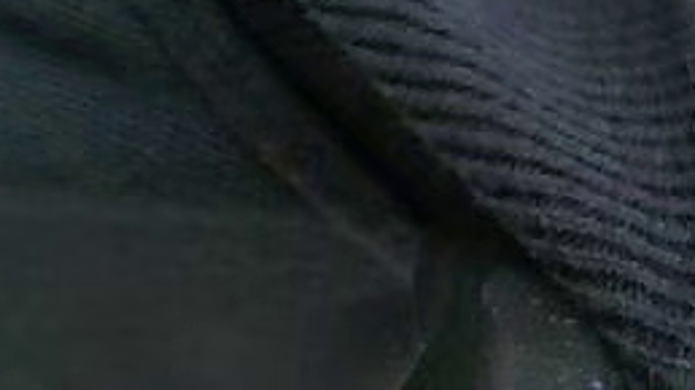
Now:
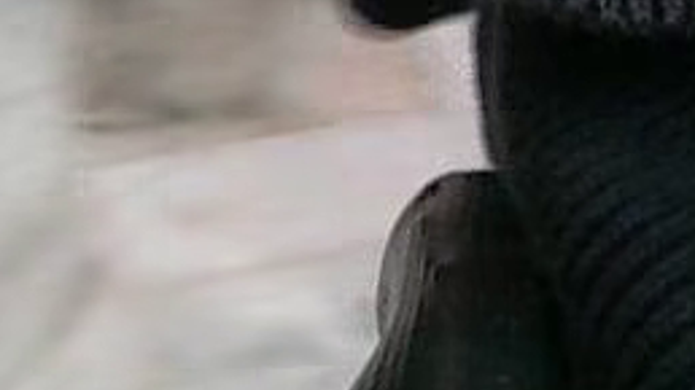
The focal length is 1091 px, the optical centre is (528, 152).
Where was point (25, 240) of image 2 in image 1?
out of view
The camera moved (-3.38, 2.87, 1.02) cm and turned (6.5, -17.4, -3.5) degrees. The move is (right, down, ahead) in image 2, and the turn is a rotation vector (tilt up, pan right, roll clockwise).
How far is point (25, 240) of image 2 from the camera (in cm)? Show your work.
Same point in image 1: out of view, so can't triangulate
Depth by eye ≈ 87.6 cm
